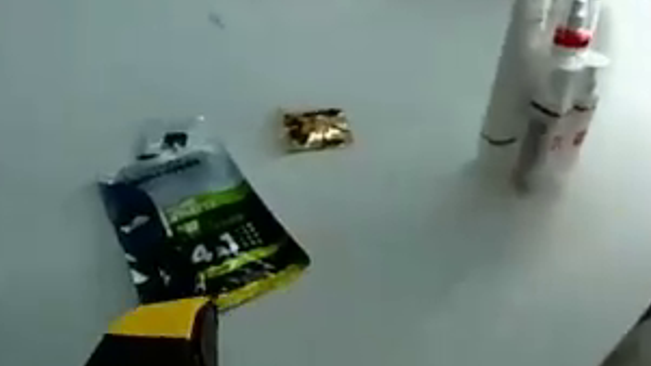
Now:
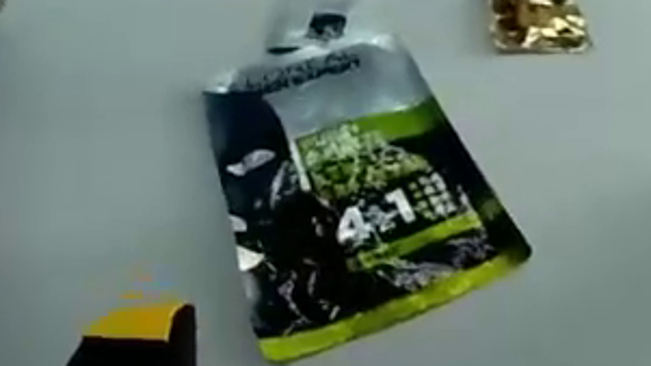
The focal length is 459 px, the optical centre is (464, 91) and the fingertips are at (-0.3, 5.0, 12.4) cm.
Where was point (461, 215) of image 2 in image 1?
[265, 245]
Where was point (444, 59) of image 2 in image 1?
[252, 157]
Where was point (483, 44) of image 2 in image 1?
[278, 147]
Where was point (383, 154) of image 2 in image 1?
[217, 214]
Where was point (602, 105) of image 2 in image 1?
[359, 177]
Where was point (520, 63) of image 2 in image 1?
[303, 157]
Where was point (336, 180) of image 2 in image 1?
[189, 230]
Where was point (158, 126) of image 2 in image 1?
[68, 206]
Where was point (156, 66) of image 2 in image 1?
[55, 167]
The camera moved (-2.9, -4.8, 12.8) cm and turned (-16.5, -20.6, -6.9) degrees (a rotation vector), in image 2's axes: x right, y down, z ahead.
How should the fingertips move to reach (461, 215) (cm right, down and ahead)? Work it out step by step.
Match in image 1: (265, 245)
Lens distortion: too large to triangulate
Depth by eye ~ 19.3 cm
Right of the camera ~ -0.1 cm
Down from the camera ~ 5.4 cm
From the fingertips = (right, down, depth) - fingertips = (-0.1, 5.4, 19.3) - (-0.3, 5.0, 12.4) = (0.2, 0.4, 6.9) cm
Between the fingers? no
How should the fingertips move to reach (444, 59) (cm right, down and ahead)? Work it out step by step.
Match in image 1: (252, 157)
Lens distortion: too large to triangulate
Depth by eye ~ 25.9 cm
Right of the camera = (x - centre x) * depth / focal length = (444 - 464) * 25.9 / 459 = -1.1 cm
Down from the camera = (y - centre y) * depth / focal length = (59 - 91) * 25.9 / 459 = -1.8 cm
From the fingertips = (right, down, depth) - fingertips = (-1.1, -1.8, 25.9) - (-0.3, 5.0, 12.4) = (-0.8, -6.8, 13.5) cm
Between the fingers? no
